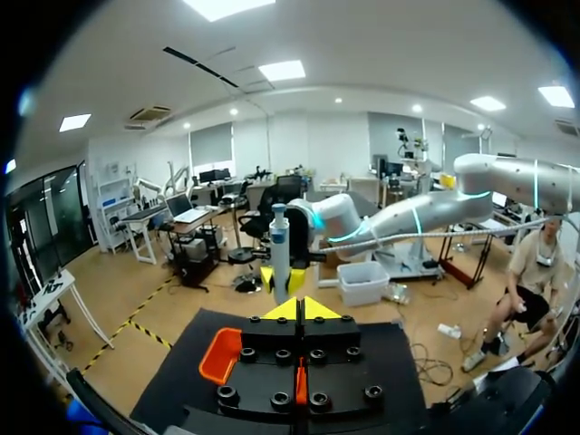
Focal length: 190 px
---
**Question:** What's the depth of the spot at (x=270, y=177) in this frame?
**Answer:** 442 cm

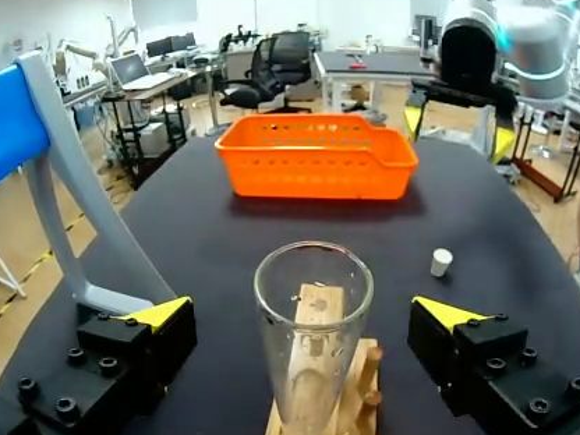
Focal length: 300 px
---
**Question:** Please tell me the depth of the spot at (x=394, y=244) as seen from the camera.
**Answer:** 35 cm

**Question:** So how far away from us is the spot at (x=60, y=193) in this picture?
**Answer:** 212 cm

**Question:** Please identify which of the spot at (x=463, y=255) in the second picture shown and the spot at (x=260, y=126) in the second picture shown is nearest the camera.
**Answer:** the spot at (x=463, y=255) in the second picture shown

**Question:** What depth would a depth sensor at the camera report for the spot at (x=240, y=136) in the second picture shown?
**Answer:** 50 cm

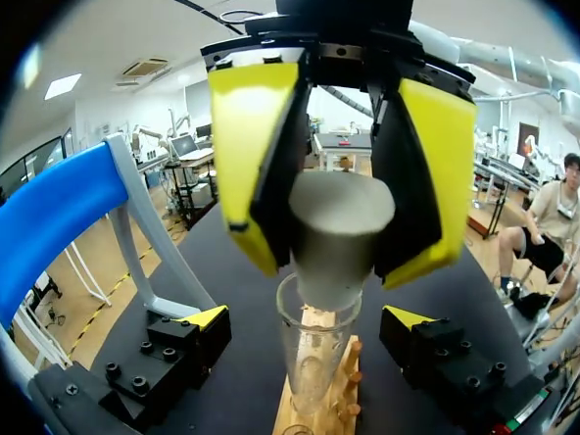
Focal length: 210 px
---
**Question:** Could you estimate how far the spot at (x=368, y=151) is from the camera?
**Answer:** 156 cm

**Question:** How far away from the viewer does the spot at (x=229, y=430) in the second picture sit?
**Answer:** 19 cm

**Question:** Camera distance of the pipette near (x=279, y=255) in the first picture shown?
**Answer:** 24 cm

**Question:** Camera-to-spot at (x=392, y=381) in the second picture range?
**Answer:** 21 cm

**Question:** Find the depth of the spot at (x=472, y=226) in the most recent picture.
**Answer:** 168 cm

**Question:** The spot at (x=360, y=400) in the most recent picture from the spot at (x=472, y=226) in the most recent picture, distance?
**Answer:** 251 cm

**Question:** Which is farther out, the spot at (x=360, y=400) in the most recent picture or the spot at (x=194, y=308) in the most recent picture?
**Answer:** the spot at (x=194, y=308) in the most recent picture

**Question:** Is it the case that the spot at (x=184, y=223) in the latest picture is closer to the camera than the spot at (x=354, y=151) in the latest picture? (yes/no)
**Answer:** no

